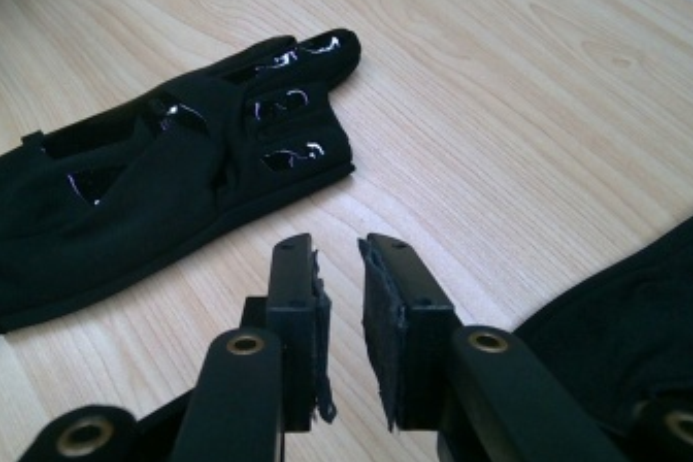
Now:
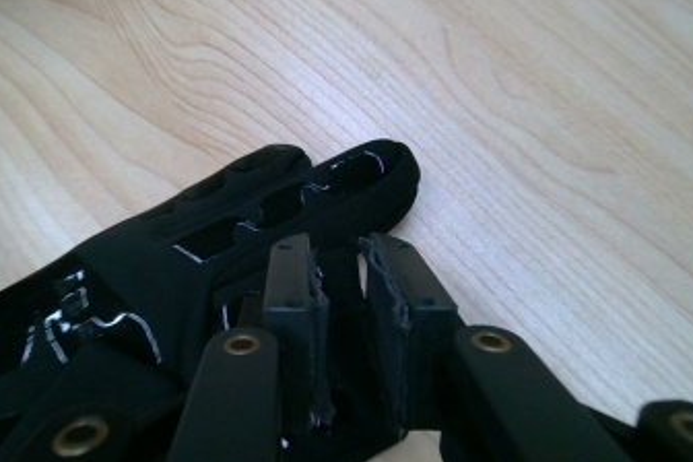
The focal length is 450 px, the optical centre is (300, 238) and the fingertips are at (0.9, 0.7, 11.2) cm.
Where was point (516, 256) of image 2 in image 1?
[418, 99]
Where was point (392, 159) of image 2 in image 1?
[345, 39]
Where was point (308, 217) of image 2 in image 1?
[297, 65]
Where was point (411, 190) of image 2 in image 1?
[356, 54]
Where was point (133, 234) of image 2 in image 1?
[195, 76]
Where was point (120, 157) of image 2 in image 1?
[178, 47]
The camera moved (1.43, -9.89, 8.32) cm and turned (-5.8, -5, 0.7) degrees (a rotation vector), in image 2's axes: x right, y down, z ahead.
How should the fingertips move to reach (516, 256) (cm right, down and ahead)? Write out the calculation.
In image 1: (418, 99)
Lens distortion: small
Corrected for the turn = (418, 99) rotated by (5.8, 5, -0.7) degrees = (464, 41)
Disparity in y = 41 − 256 = -215 px
Pixels from centre = 41 − 238 = -197 px
Depth = (focal length × move down − pixels from centre × move ahead) ÷ disparity = (450 × (-9.89) − (-197) × 8.32) ÷ (-215) = (-4450.5 − (-1639.04)) ÷ (-215) = -2811.46 ÷ (-215) = 13.1 cm
Right of the camera = (x − centre x) × depth ÷ focal length = (516 − 300) × 13.1 ÷ 450 = 6.3 cm
Down from the camera = (y − centre y) × depth ÷ focal length = (256 − 238) × 13.1 ÷ 450 = 0.5 cm
Offset = (right, down, depth) − fingertips = (6.3, 0.5, 13.1) − (0.9, 0.7, 11.2) = (5.4, -0.2, 1.9) cm
Is that point where the fingertips would close? no
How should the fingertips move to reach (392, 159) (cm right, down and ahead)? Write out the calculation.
In image 1: (345, 39)
Lens distortion: small
Corrected for the turn = (345, 39) rotated by (5.8, 5, -0.7) degrees = (386, -22)
Disparity in y = -22 − 159 = -181 px
Pixels from centre = -22 − 238 = -260 px
Depth = (focal length × move down − pixels from centre × move ahead) ÷ disparity = (450 × (-9.89) − (-260) × 8.32) ÷ (-181) = (-4450.5 − (-2163.2)) ÷ (-181) = -2287.3 ÷ (-181) = 12.6 cm
Right of the camera = (x − centre x) × depth ÷ focal length = (392 − 300) × 12.6 ÷ 450 = 2.6 cm
Down from the camera = (y − centre y) × depth ÷ focal length = (159 − 238) × 12.6 ÷ 450 = -2.2 cm
Offset = (right, down, depth) − fingertips = (2.6, -2.2, 12.6) − (0.9, 0.7, 11.2) = (1.7, -2.9, 1.4) cm
Is that point where the fingertips would close? no
